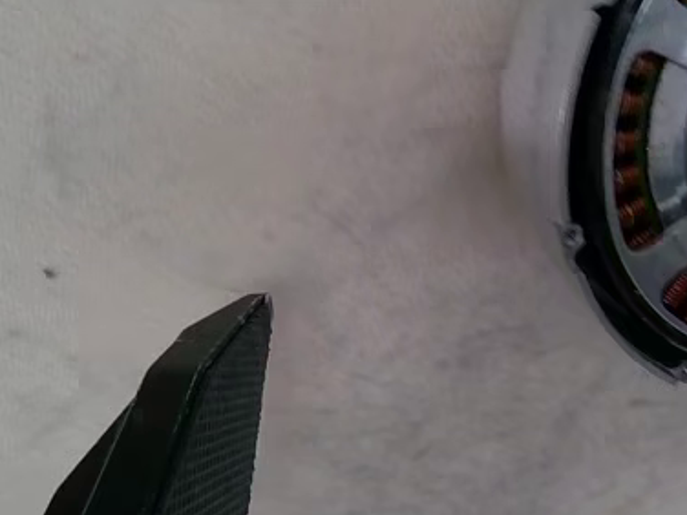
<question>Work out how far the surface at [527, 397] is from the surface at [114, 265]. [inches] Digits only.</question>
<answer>3</answer>
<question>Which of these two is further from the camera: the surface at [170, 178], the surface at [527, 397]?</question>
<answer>surface at [527, 397]</answer>
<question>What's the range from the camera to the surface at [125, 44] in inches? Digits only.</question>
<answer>4</answer>
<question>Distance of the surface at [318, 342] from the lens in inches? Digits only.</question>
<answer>5</answer>
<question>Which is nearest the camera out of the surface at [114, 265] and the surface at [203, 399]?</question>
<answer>surface at [203, 399]</answer>
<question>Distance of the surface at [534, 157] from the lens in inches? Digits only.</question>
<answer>4</answer>
